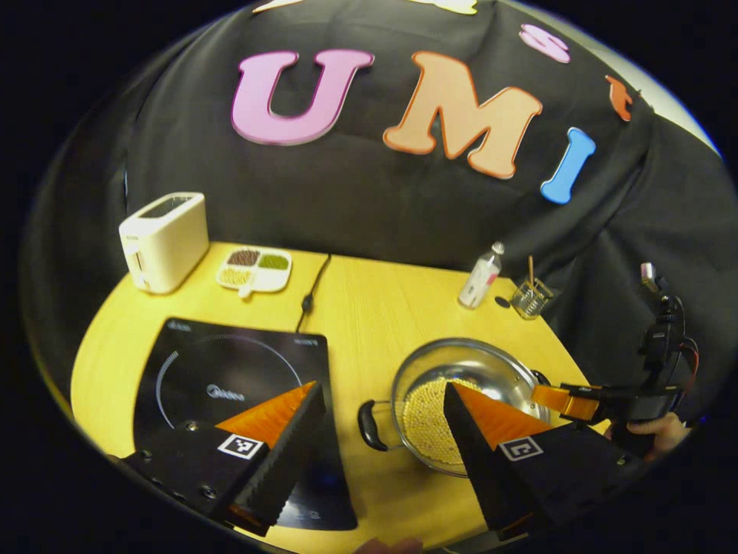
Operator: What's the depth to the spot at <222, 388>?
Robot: 0.23 m.
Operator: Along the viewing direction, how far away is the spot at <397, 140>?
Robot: 0.43 m.
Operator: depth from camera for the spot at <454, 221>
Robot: 0.58 m.
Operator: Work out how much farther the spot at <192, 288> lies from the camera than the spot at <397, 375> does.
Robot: 0.13 m.
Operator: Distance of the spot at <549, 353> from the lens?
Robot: 0.47 m.
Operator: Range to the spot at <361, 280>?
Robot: 0.57 m.
